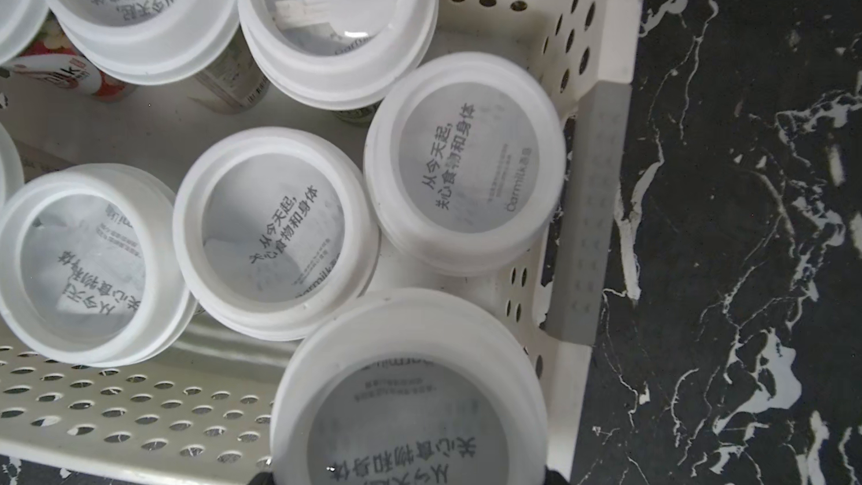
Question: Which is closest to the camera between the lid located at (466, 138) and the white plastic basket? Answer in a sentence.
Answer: The lid located at (466, 138) and the white plastic basket differ in depth, and the closer of them is the lid.

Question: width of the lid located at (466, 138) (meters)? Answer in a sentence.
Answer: The span of the lid located at (466, 138) from edge to edge is 0.067 m.

